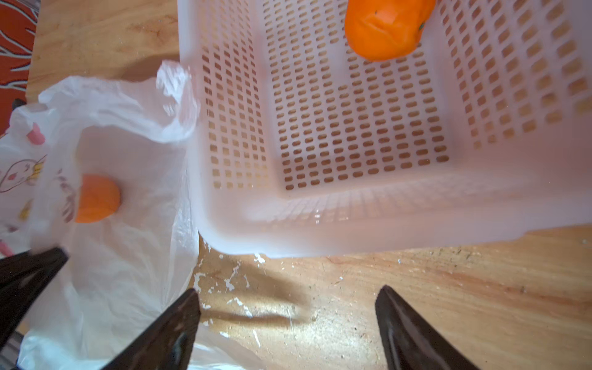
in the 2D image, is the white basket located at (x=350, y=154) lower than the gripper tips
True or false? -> false
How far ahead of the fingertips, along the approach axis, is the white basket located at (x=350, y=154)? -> 0.156 m
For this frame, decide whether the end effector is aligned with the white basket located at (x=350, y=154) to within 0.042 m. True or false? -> false
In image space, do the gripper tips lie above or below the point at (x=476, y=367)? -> above
